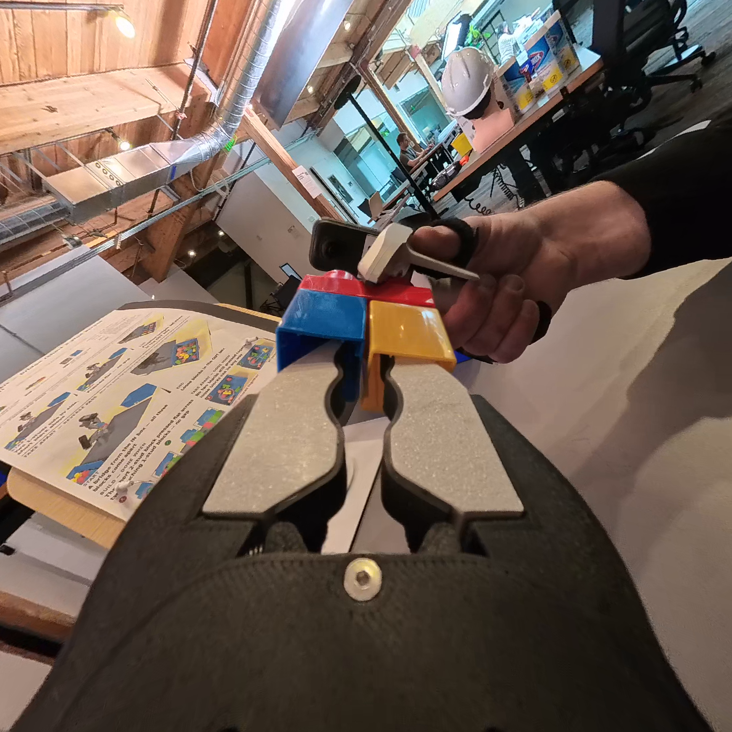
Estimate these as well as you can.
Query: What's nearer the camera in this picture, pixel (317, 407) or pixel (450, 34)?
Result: Between pixel (450, 34) and pixel (317, 407), the nearer to the camera turns out to be pixel (317, 407).
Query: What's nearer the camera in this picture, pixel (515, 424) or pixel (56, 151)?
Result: Between pixel (56, 151) and pixel (515, 424), the nearer to the camera turns out to be pixel (515, 424).
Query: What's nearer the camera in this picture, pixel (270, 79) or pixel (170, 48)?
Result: Between pixel (170, 48) and pixel (270, 79), the nearer to the camera turns out to be pixel (170, 48).
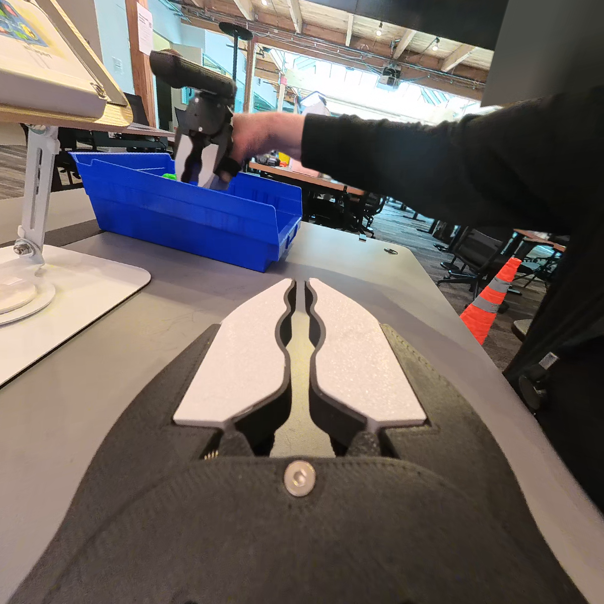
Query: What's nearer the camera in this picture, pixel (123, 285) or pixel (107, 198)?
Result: Between pixel (107, 198) and pixel (123, 285), the nearer to the camera turns out to be pixel (123, 285).
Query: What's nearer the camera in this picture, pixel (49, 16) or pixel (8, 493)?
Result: Between pixel (8, 493) and pixel (49, 16), the nearer to the camera turns out to be pixel (8, 493).
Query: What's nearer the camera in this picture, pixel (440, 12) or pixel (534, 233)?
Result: Between pixel (534, 233) and pixel (440, 12), the nearer to the camera turns out to be pixel (534, 233).
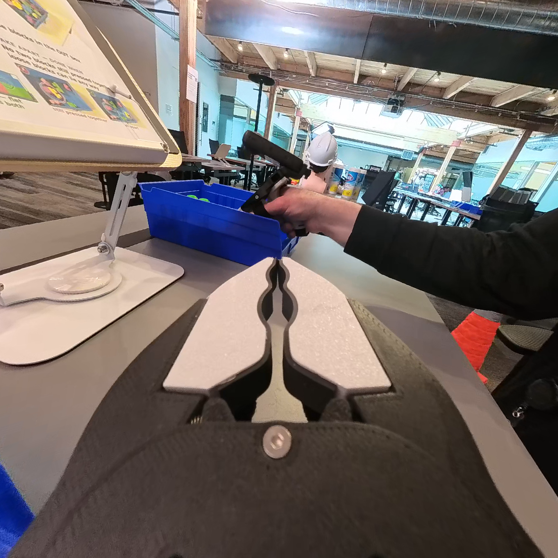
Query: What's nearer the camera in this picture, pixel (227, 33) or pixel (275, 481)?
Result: Between pixel (275, 481) and pixel (227, 33), the nearer to the camera turns out to be pixel (275, 481).
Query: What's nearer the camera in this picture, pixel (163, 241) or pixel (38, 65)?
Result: Between pixel (38, 65) and pixel (163, 241), the nearer to the camera turns out to be pixel (38, 65).
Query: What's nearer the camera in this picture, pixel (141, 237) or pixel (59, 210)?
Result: Between pixel (59, 210) and pixel (141, 237), the nearer to the camera turns out to be pixel (141, 237).
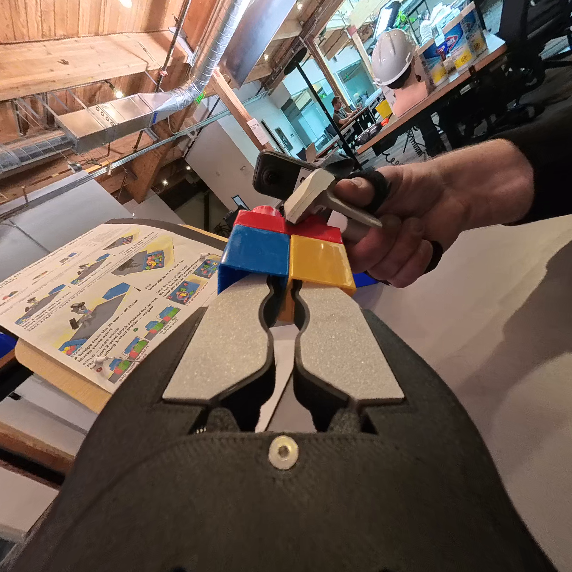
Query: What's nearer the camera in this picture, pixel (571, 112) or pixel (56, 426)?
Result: Between pixel (56, 426) and pixel (571, 112), the nearer to the camera turns out to be pixel (571, 112).
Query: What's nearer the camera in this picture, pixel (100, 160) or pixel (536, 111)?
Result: Between pixel (536, 111) and pixel (100, 160), the nearer to the camera turns out to be pixel (536, 111).
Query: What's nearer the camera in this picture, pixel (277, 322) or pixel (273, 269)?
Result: Between pixel (273, 269) and pixel (277, 322), the nearer to the camera turns out to be pixel (273, 269).
